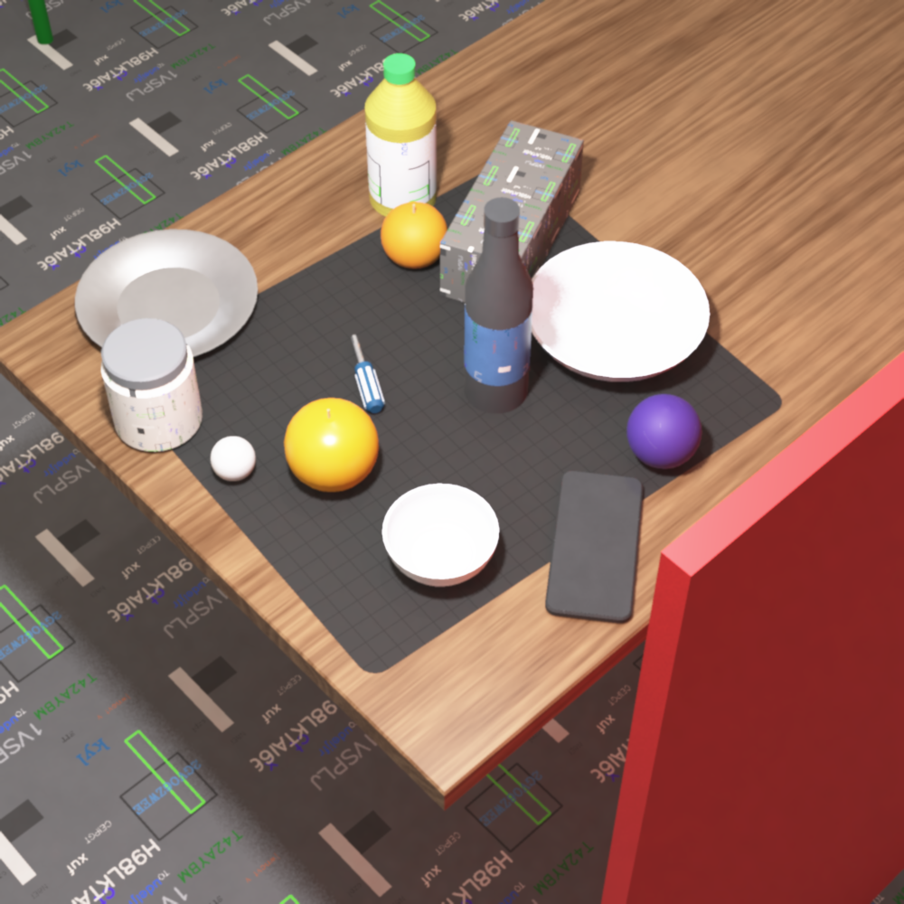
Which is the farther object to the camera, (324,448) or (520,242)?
(520,242)

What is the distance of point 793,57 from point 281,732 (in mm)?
1017

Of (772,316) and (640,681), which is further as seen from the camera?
(772,316)

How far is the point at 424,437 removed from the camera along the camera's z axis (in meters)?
1.569

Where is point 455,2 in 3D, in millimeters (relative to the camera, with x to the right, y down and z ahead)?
(6, -801, 3045)

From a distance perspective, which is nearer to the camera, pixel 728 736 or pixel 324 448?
pixel 728 736

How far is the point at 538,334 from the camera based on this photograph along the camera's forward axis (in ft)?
5.257

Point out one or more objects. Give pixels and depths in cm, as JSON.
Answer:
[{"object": "box", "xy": [524, 179], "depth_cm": 167.4}, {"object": "bottle", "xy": [498, 315], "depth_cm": 148.1}]

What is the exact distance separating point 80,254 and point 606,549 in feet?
4.687

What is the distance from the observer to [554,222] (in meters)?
1.698

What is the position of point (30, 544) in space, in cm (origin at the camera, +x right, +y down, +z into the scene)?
(-57.2, 12.6, 231.8)

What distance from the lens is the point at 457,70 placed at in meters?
1.889

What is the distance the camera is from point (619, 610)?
1443mm

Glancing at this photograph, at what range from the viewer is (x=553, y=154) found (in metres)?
1.697

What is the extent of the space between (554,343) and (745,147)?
0.360 metres

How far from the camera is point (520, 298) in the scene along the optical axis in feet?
4.846

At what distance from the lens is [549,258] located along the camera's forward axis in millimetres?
1710

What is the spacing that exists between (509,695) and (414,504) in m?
0.194
